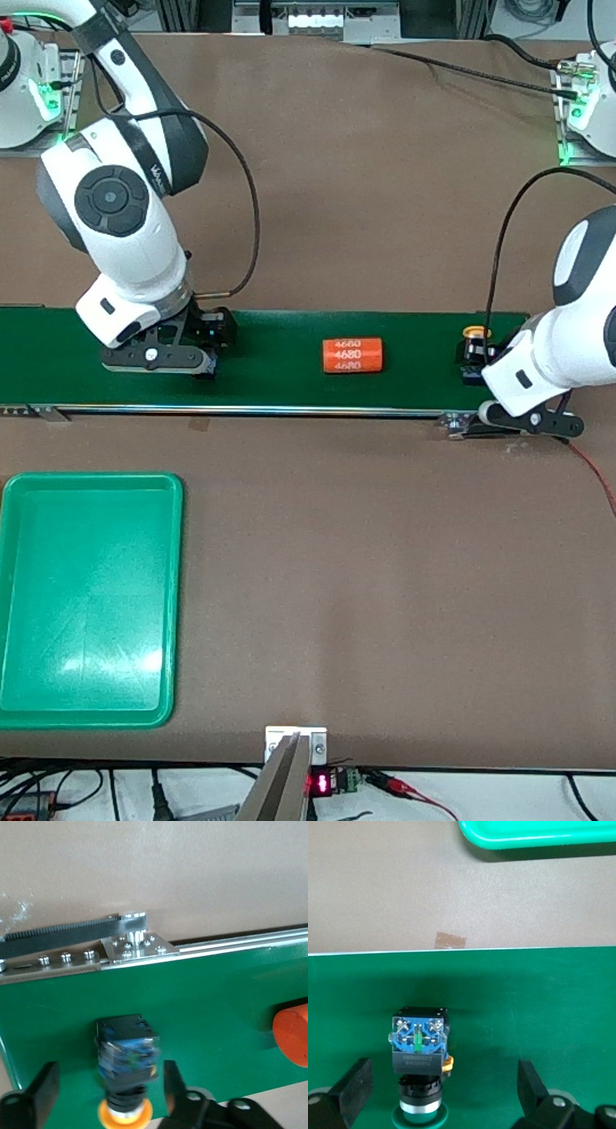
the conveyor belt @ (209,1007) forward distance from tips along the gripper's pointing direction:
2.8 cm
lateral correction for the conveyor belt @ (209,1007):
right
the conveyor belt @ (209,1007) offset above or below gripper aim (wrist camera):
up: 3.7 cm
